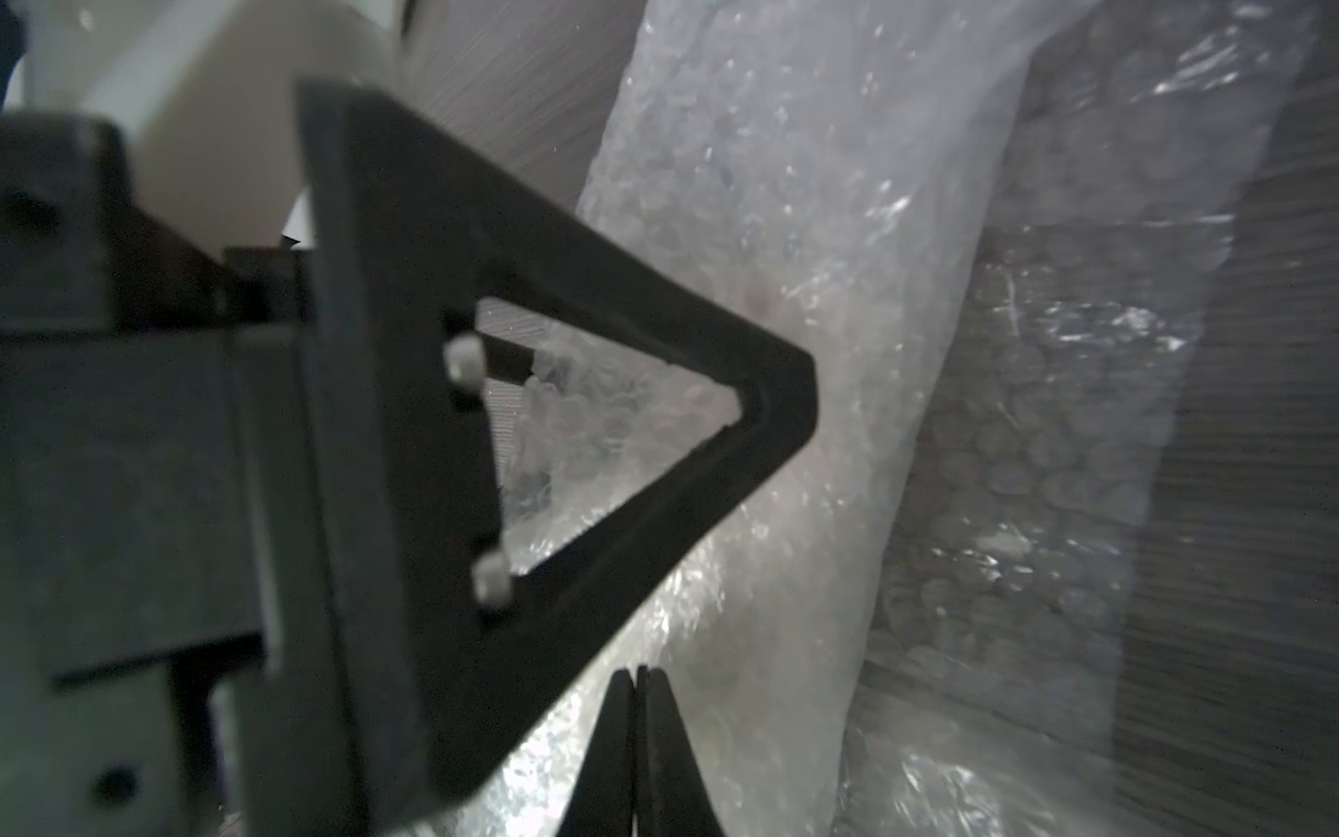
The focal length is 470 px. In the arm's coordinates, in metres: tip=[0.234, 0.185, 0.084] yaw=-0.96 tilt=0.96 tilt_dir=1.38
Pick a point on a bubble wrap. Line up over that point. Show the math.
Bubble wrap: at (1155, 91)
Spot straight below the gripper: (814, 626)
Offset right in the picture ≈ 0.086 m
Offset up in the picture ≈ 0.118 m
Picture right, in the arm's axes = (cos(yaw), sin(yaw)) = (cos(-0.96), sin(-0.96)) = (0.574, -0.819)
Picture up, in the arm's axes = (-sin(yaw), cos(yaw)) = (0.819, 0.574)
Move = offset right * picture right + offset up * picture up = 0.086 * (0.574, -0.819) + 0.118 * (0.819, 0.574) = (0.146, -0.003) m
New position = tip + move = (0.234, 0.185) + (0.146, -0.003) = (0.380, 0.182) m
Distance to move = sqrt(0.146^2 + (-0.003)^2) = 0.146 m
Lined up before moving (within 0.02 m)? 0.146 >= 0.02, so no
